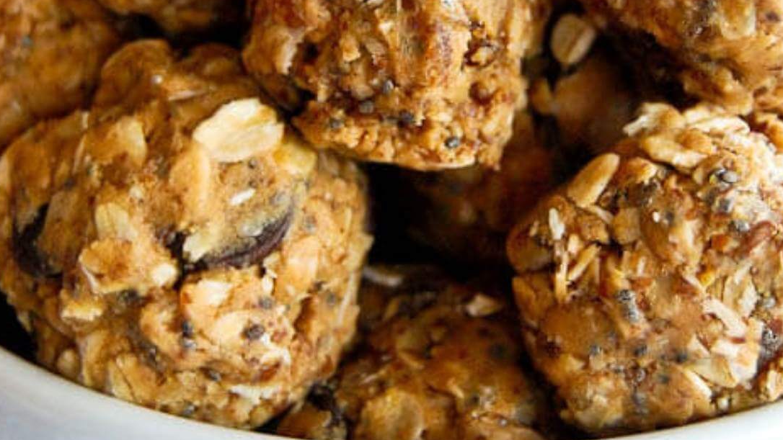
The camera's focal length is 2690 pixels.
> How wide is the energy ball at 182,242 from the gripper's point of view? [centimetres]
3.8
> Can u tell how long the chocolate chunk at 249,246 is
[centimetres]
1.1
